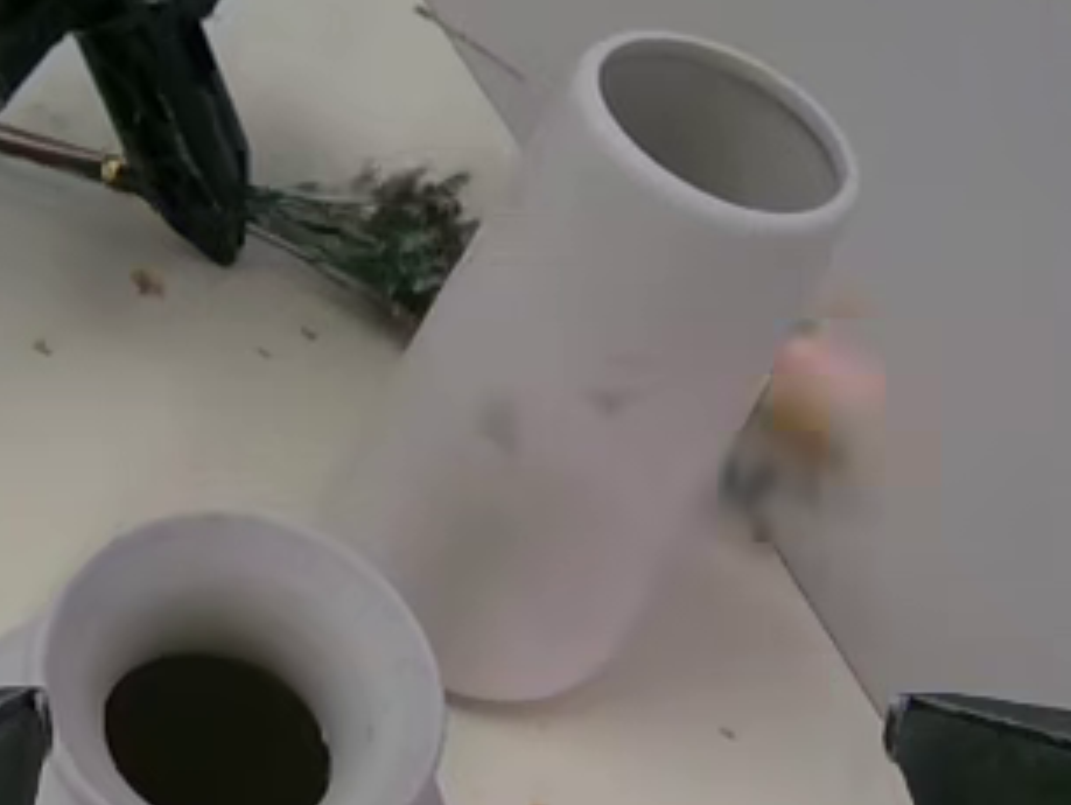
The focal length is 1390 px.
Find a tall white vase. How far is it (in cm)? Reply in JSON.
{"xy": [586, 362], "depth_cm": 25.6}
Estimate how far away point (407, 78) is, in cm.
50.5
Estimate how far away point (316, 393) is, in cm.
39.8
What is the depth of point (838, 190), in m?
0.258
